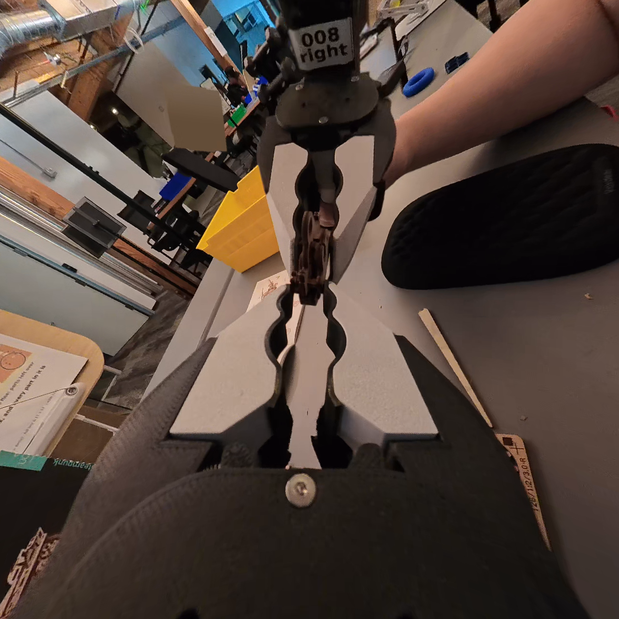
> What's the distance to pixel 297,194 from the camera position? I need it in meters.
Its depth is about 0.165 meters.
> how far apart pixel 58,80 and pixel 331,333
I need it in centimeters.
Approximately 652.2 centimeters.
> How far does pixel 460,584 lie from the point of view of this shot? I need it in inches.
Estimated at 1.6 inches.
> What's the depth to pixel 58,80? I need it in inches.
Roughly 157.3 inches.
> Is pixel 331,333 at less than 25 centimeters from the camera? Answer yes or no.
yes
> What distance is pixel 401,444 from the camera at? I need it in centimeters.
Looks like 6.2 centimeters.
